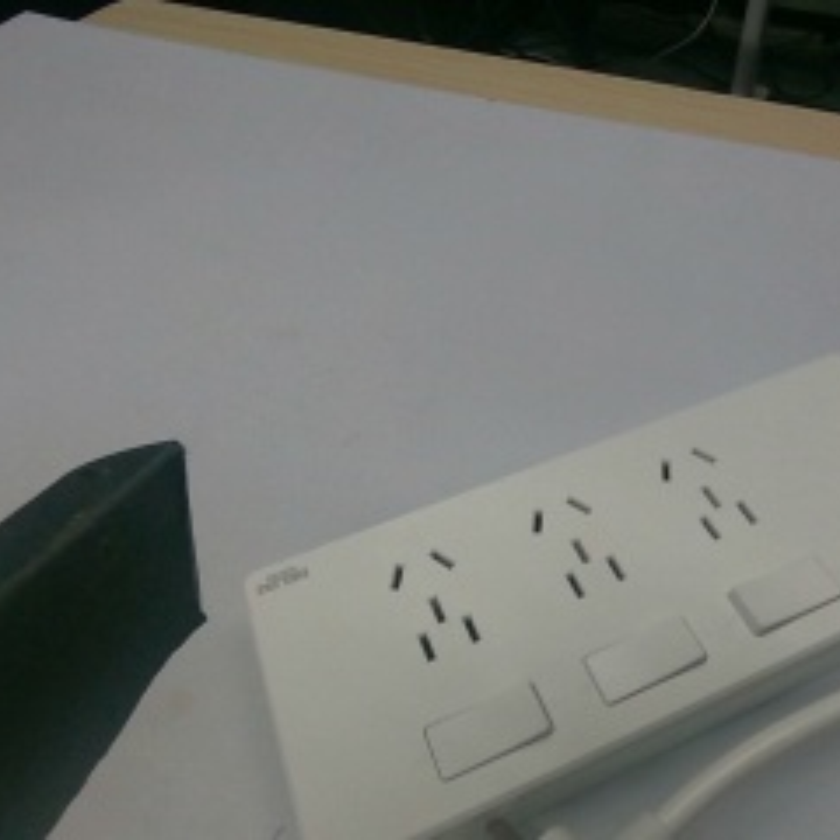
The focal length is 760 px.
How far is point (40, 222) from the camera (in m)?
0.392
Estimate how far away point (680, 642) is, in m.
0.198
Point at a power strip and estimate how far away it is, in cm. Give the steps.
Location: (533, 628)
Edges: (553, 463), (661, 748)
Size in the image = sqrt((661 - 553)**2 + (748 - 463)**2) = 305 px
True size ~ 8.6 cm
Depth = focal length * true size / size in the image = 760 * 8.6 / 305 = 21.4 cm
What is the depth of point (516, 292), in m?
0.334
